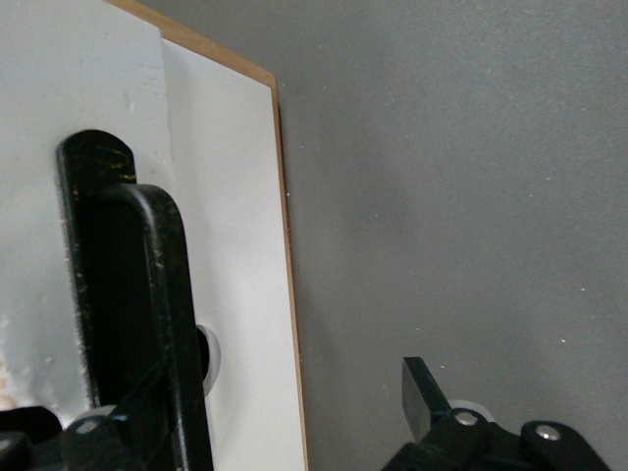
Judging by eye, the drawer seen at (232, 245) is 0.21 metres from the camera.
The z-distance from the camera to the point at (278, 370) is 0.25 metres.
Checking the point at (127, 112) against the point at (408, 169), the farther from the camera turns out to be the point at (408, 169).
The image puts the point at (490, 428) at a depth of 0.10 metres.
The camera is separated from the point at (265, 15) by 0.28 metres.
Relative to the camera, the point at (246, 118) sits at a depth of 0.23 metres.
